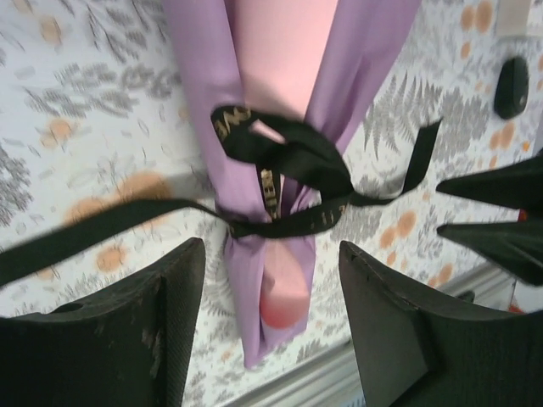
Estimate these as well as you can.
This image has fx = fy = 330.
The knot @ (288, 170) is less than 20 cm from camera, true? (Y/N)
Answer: N
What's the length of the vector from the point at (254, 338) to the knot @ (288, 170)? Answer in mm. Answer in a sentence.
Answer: The estimated distance from the knot @ (288, 170) to the point at (254, 338) is 168 mm.
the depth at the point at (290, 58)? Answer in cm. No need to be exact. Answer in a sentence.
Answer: Seen from the camera, the point at (290, 58) lies at a depth of 23 cm.
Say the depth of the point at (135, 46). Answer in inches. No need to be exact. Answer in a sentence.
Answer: Seen from the camera, the point at (135, 46) lies at a depth of 9 in.
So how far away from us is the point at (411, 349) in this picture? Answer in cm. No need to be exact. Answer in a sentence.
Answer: Seen from the camera, the point at (411, 349) lies at a depth of 7 cm.
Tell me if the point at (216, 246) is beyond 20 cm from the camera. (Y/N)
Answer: Y
